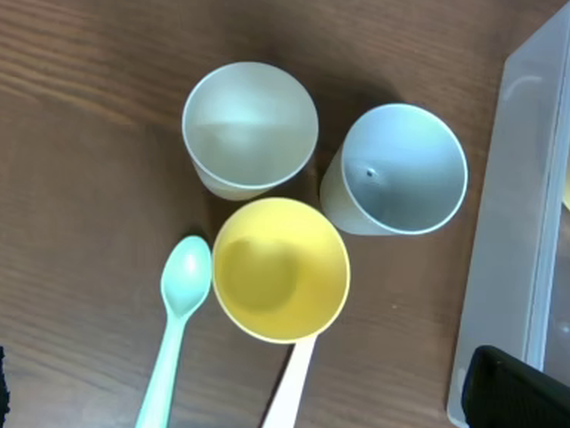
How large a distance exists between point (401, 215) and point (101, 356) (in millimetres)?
222

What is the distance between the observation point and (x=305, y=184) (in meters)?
0.36

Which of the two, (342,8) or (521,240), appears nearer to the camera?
(521,240)

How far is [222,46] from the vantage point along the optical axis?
36.7cm

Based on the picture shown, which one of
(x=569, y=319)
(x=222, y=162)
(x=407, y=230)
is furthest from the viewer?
(x=569, y=319)

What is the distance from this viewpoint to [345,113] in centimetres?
37.8

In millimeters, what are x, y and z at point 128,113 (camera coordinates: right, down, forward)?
(-116, -74, 342)

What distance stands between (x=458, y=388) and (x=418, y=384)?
2.6cm

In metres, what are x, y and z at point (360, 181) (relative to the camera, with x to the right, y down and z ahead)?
(0.055, -0.024, 0.366)

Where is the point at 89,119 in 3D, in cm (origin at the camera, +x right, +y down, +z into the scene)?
(-14.3, -6.9, 33.5)

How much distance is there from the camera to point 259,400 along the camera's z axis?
1.070 ft

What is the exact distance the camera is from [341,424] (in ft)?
1.10

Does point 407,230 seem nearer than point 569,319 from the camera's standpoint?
Yes

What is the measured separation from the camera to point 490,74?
412 millimetres

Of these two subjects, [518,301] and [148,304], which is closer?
[518,301]

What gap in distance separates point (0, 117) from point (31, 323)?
0.15 meters

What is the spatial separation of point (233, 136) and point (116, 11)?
0.14 m

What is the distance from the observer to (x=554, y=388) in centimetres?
8.0

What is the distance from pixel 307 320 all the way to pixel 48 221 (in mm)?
188

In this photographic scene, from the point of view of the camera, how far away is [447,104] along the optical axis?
39.8cm

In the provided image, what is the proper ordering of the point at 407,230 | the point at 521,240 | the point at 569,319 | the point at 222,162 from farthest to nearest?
the point at 569,319, the point at 222,162, the point at 521,240, the point at 407,230

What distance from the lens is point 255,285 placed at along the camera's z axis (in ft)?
1.10

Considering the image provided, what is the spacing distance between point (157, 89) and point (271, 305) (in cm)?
17.9
